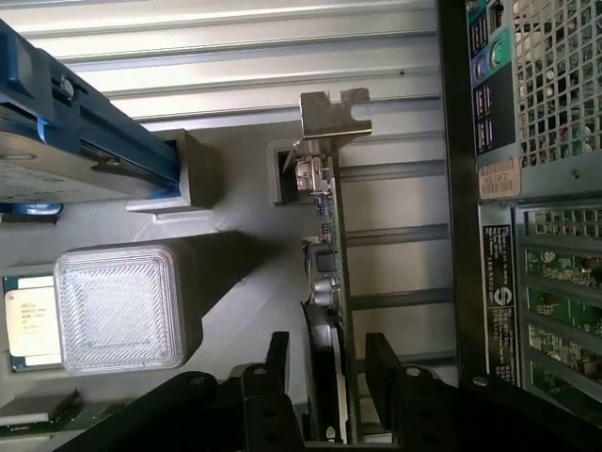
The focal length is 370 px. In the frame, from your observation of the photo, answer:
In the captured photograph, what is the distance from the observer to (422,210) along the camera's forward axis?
22.6 cm

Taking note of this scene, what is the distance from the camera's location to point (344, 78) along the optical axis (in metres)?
0.225

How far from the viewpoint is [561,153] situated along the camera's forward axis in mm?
141

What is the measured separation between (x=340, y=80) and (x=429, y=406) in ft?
0.630

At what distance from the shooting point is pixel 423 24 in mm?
223

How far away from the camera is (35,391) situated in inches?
8.49

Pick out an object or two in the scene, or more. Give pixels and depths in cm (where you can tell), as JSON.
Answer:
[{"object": "gpu", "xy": [329, 273], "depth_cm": 14.9}, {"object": "blue-framed hard drive", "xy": [56, 141], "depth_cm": 9.3}, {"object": "grey holder tray", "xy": [235, 235]}]

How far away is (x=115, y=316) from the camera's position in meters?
0.080

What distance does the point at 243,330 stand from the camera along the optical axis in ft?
0.724

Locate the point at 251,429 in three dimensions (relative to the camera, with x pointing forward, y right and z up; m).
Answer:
(0.077, -0.010, -0.042)

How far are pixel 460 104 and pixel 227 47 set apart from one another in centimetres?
14.2

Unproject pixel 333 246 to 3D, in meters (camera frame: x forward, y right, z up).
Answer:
(0.149, 0.013, -0.006)

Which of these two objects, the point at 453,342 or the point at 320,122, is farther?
the point at 453,342

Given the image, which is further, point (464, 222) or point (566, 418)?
point (464, 222)

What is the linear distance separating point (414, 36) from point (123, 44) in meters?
0.178

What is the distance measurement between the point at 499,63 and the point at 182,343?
0.188 meters

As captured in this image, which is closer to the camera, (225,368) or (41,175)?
(41,175)

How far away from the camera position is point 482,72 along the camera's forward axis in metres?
0.195
